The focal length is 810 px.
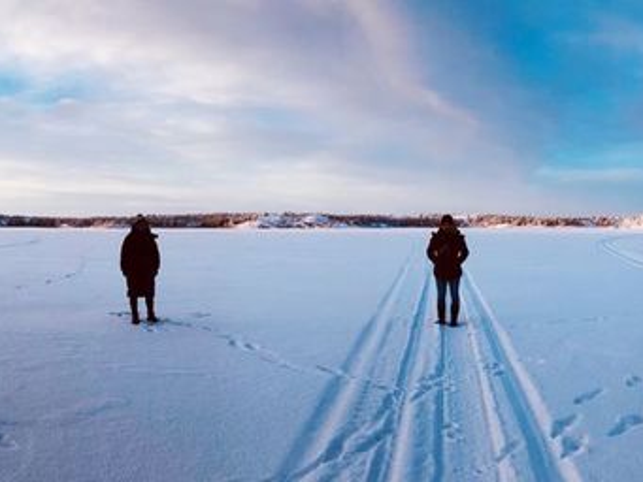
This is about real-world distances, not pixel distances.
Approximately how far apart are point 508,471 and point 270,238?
57447mm

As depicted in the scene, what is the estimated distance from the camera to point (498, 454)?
4835 millimetres

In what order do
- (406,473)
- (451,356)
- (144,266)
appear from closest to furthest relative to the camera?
1. (406,473)
2. (451,356)
3. (144,266)

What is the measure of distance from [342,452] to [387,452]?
0.95 feet

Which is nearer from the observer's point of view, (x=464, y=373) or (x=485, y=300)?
(x=464, y=373)

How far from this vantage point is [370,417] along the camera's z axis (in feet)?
19.8

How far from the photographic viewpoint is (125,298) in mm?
15660

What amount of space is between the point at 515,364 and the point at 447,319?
3715mm

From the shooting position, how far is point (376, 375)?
7694mm

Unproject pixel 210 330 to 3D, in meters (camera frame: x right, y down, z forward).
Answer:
(-1.34, 1.18, 11.34)

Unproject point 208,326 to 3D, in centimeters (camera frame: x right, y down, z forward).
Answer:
(-141, 116, 1173)

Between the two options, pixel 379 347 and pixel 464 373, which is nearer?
pixel 464 373

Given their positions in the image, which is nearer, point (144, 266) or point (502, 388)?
point (502, 388)

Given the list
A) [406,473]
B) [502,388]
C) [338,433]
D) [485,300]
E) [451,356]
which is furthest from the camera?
[485,300]

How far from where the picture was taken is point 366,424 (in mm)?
5824

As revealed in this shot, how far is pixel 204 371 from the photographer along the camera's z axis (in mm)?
8275

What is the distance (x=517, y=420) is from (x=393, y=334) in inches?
191

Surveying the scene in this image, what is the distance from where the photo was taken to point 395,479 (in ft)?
14.9

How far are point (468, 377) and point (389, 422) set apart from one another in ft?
5.66

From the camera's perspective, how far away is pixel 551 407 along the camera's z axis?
235 inches

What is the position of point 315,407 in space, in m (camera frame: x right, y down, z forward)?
(0.00, 1.29, 6.47)

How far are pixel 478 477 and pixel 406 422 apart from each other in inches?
53.3

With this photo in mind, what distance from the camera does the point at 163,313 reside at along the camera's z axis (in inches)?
527
